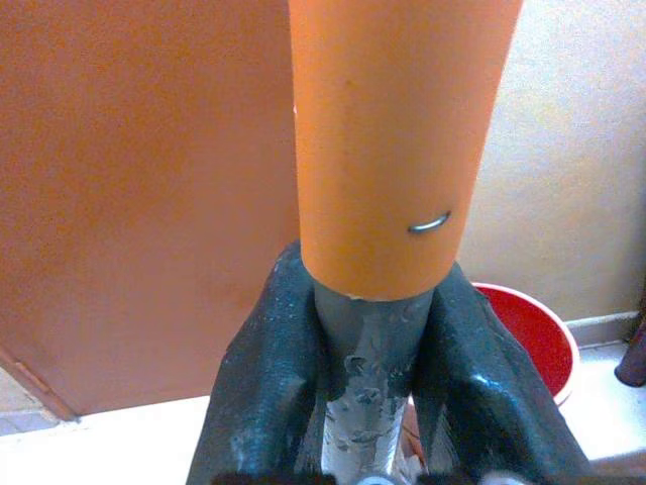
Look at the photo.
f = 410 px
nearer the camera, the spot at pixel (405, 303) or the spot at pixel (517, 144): the spot at pixel (405, 303)
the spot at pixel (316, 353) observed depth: 65 millimetres
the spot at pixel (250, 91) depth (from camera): 547 millimetres
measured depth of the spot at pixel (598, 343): 930 millimetres
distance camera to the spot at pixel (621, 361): 850 millimetres
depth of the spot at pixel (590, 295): 855 millimetres
